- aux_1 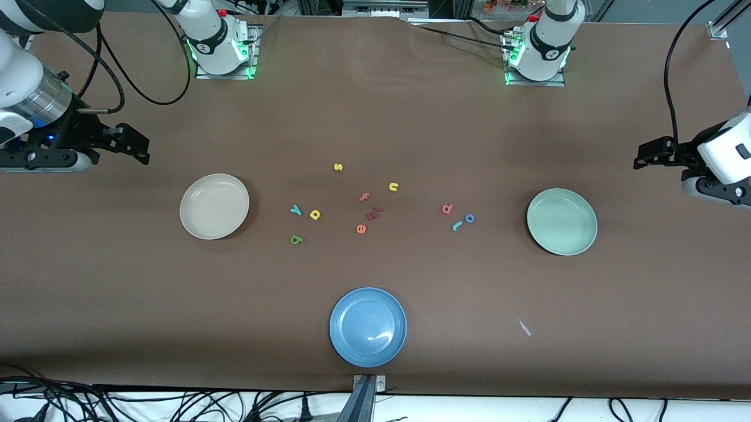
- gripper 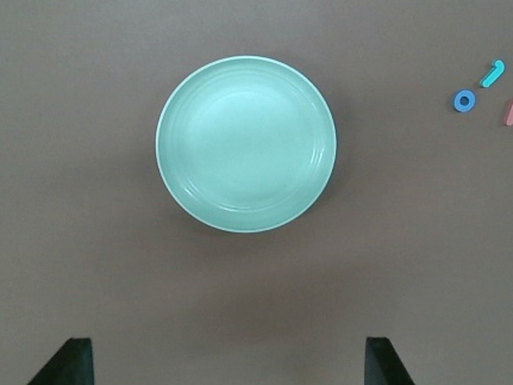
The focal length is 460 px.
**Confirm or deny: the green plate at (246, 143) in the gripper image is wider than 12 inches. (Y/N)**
N

